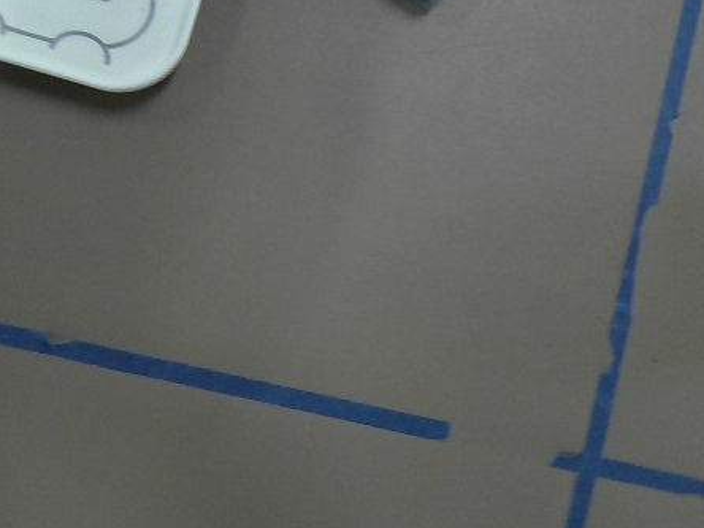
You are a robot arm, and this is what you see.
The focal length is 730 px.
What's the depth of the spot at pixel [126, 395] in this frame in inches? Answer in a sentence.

By my estimate, the spot at pixel [126, 395] is 13.3 inches from the camera.

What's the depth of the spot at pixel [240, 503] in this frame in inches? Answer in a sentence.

By my estimate, the spot at pixel [240, 503] is 13.5 inches from the camera.

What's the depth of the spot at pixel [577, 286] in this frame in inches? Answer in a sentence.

By my estimate, the spot at pixel [577, 286] is 14.4 inches from the camera.

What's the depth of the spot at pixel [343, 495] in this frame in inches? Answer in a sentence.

By my estimate, the spot at pixel [343, 495] is 13.7 inches from the camera.

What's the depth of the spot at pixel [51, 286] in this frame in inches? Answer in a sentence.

By my estimate, the spot at pixel [51, 286] is 13.2 inches from the camera.

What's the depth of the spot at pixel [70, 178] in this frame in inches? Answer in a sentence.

By my estimate, the spot at pixel [70, 178] is 13.3 inches from the camera.

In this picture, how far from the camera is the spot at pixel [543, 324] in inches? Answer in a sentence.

Measured from the camera, the spot at pixel [543, 324] is 14.3 inches away.

